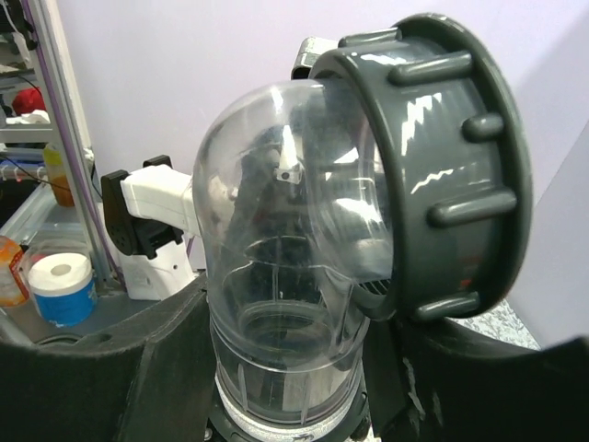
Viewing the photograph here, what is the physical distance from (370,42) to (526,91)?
0.819m

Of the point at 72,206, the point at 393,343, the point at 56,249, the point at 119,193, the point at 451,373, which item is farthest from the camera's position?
the point at 72,206

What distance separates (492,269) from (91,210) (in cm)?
82.2

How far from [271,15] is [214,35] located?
0.101 m

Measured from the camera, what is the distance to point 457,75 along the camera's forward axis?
5.9cm

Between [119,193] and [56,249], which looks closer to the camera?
[119,193]

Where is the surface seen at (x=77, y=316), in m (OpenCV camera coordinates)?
(-0.460, 0.193, 0.759)

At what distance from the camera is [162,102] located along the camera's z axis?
66.1cm

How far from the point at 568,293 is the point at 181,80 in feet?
3.055

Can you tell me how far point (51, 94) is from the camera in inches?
23.55

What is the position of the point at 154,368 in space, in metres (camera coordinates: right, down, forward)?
(-0.028, 0.028, 0.071)

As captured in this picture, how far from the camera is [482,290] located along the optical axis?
0.064 m

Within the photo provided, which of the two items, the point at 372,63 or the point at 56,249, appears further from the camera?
the point at 56,249

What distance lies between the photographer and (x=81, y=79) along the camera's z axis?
62.4 cm

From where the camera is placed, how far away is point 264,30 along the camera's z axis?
60.7 centimetres

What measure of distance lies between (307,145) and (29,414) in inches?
2.45

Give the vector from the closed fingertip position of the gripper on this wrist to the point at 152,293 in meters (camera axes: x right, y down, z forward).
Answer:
(-0.316, 0.133, 0.654)

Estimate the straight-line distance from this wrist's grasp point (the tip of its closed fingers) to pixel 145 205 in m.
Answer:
0.346

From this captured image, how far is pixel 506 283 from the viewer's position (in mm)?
61

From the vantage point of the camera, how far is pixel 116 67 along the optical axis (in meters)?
0.617

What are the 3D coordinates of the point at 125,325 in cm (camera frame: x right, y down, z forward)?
(-4.0, 2.4, 8.6)

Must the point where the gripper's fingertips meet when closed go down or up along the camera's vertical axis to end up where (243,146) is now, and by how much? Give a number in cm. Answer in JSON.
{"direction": "up", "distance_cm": 3.7}

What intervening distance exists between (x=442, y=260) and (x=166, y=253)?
50.5 centimetres

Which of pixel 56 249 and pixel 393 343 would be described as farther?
pixel 56 249

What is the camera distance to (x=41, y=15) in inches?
20.69

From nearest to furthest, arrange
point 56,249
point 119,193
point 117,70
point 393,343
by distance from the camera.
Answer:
point 393,343
point 119,193
point 117,70
point 56,249

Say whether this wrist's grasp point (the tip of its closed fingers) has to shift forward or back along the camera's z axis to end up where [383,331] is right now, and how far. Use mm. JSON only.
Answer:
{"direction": "back", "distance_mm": 50}
